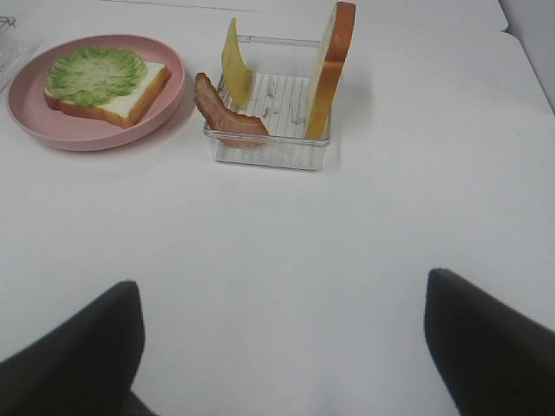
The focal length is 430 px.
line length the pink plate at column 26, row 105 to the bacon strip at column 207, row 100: 0.24 meters
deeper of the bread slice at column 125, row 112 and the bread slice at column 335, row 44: The bread slice at column 125, row 112
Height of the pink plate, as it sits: 0.03 meters
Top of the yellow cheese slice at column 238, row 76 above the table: 0.06 meters
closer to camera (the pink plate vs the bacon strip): The bacon strip
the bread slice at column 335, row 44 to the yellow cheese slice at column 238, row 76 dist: 0.16 meters
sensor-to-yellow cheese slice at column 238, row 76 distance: 0.54 meters
